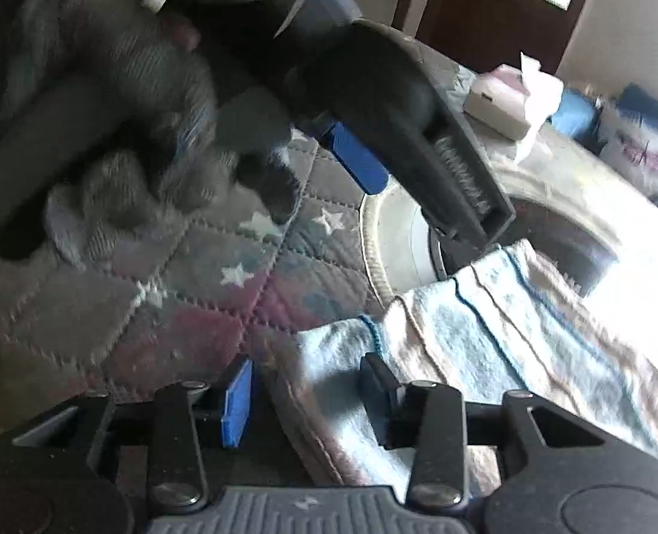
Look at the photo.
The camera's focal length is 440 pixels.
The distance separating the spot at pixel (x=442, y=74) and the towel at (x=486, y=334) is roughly 518 mm.
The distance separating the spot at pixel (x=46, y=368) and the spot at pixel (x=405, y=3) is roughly 2671 mm.
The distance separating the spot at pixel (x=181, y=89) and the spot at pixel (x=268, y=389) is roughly 125 mm.
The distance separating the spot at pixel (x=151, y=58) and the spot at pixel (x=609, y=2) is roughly 2162 mm.
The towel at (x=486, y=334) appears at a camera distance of 205 mm.
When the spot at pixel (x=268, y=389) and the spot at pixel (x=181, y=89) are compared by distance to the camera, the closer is the spot at pixel (x=181, y=89).
